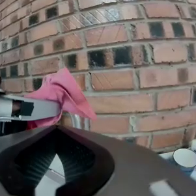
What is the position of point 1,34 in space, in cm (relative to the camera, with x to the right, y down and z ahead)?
(-40.1, -27.9, 22.8)

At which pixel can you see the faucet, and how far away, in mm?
(75, 121), 214 mm

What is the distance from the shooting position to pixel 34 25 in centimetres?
22.7

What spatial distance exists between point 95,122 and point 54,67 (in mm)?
205

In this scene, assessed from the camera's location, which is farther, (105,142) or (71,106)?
(71,106)

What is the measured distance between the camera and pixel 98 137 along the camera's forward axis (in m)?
0.09

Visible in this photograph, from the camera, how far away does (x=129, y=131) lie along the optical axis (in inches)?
11.72

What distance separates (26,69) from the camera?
26.6 centimetres

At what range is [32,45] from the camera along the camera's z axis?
0.804 feet

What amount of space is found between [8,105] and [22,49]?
29.0 centimetres

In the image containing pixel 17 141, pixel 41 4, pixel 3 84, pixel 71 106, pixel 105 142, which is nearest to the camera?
pixel 17 141

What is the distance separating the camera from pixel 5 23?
0.21m

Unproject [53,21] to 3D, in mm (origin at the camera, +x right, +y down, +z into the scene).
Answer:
(-119, -240, 227)

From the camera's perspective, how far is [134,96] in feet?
0.90

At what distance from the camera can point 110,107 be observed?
28.3cm

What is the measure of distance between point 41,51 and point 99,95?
0.747 feet

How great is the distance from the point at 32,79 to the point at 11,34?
0.22 metres

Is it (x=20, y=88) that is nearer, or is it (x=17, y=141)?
(x=17, y=141)

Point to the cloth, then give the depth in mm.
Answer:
(63, 91), 156 mm
